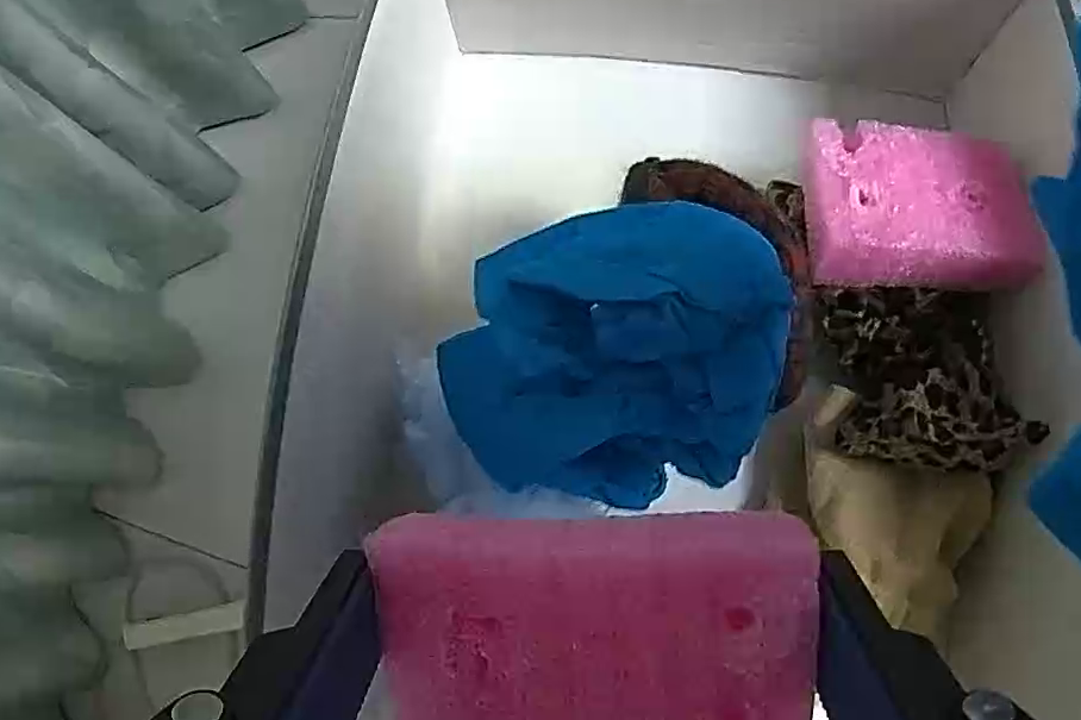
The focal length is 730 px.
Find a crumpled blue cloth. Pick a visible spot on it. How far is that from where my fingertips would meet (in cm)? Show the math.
Where the fingertips would meet: pixel (590, 568), depth ≈ 13.1 cm
Crumpled blue cloth: pixel (622, 350), depth ≈ 15.4 cm
Ahead = object depth - fingertip depth = 15.4 - 13.1 = 2.3 cm
Right of the fingertips ≈ 0.7 cm
Down from the fingertips ≈ -4.0 cm
Straight-line distance = sqrt(ahead^2 + right^2 + down^2) = sqrt(2.3^2 + 0.7^2 + (-4.0)^2) = 4.7 cm
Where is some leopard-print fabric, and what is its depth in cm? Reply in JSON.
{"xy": [918, 386], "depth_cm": 20.3}
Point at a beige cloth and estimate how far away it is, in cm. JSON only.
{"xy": [895, 531], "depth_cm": 19.6}
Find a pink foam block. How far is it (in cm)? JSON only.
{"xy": [597, 643], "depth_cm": 10.4}
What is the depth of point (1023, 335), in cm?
19.7
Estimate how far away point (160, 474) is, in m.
0.81
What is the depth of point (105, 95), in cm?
56.8
